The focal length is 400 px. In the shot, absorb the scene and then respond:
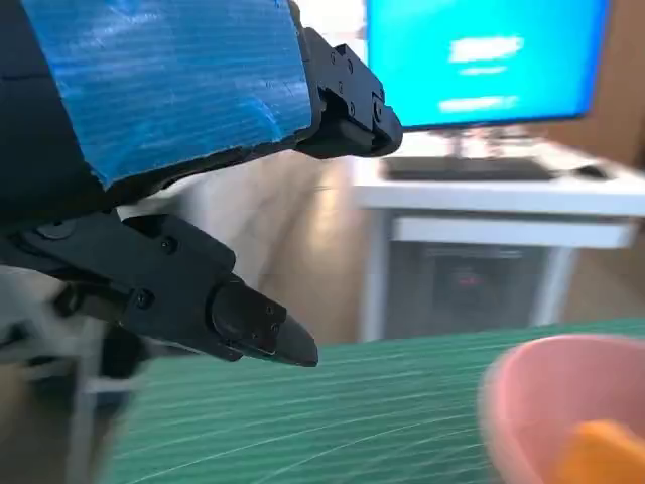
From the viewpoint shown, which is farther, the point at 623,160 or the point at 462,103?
the point at 623,160

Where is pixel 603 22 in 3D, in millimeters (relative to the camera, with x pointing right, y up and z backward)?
(599, 471, -833)

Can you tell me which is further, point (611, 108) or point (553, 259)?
point (611, 108)

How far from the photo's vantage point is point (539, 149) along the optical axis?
1.14 m

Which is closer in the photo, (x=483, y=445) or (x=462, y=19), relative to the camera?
(x=483, y=445)

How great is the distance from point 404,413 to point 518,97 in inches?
32.59

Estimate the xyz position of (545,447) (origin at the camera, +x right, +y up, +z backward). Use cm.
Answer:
(14.6, -13.2, -25.4)

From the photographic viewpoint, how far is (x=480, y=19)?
2.763 feet

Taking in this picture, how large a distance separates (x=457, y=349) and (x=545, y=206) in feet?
1.93

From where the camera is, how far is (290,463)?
287mm

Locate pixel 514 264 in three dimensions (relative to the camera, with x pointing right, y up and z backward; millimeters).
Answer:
(529, -55, -1076)

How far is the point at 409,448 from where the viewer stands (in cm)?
30.2

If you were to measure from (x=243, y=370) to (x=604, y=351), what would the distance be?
0.29 meters

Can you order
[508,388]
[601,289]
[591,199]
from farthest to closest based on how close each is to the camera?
[601,289], [591,199], [508,388]

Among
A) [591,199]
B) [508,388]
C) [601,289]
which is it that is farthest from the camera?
[601,289]

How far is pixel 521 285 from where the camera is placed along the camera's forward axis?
3.630 feet

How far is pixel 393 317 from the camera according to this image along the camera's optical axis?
3.849 feet

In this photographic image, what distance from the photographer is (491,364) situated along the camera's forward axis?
1.303 feet

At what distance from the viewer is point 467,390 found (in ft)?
1.19

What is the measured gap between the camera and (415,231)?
931mm

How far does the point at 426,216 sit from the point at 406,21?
42.7 centimetres

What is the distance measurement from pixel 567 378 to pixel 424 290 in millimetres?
879

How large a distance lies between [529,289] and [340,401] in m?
0.95
